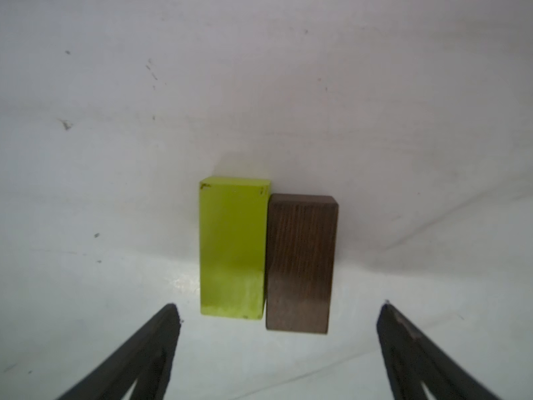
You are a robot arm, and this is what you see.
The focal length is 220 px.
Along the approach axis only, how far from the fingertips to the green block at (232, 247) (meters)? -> 0.017
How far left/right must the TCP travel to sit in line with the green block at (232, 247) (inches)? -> left: 0.7
